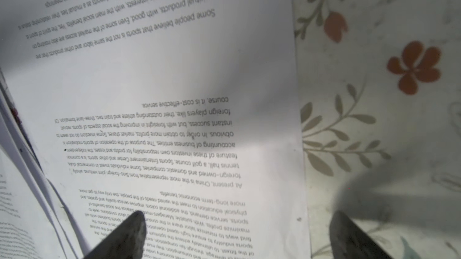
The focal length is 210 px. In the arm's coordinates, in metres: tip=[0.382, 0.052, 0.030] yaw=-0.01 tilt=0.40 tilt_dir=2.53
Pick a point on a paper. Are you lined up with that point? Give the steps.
Paper: at (139, 22)
Where the gripper would land: (248, 194)
Gap right in the picture ≈ -0.059 m
Gap up in the picture ≈ 0.084 m
Picture right, in the arm's axes = (cos(yaw), sin(yaw)) = (cos(-0.01), sin(-0.01)) = (1.000, -0.010)
Picture up, in the arm's axes = (-sin(yaw), cos(yaw)) = (0.010, 1.000)
Move = gap right × picture right + gap up × picture up = -0.059 × (1.000, -0.010) + 0.084 × (0.010, 1.000) = (-0.058, 0.085) m
New position = tip + move = (0.382, 0.052) + (-0.058, 0.085) = (0.324, 0.137) m
Length of the move = √((-0.058)² + 0.085²) = 0.103 m
Lined up (within 0.02 m)? 0.103 ≥ 0.02, so no
